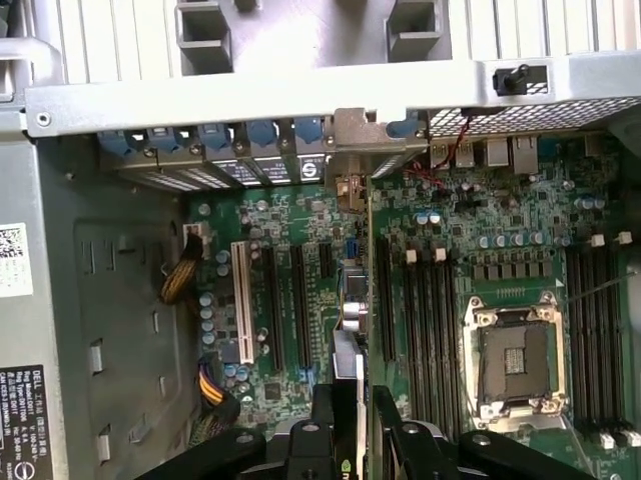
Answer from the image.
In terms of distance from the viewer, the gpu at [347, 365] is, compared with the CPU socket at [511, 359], closer.
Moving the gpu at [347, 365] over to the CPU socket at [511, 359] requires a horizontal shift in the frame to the right.
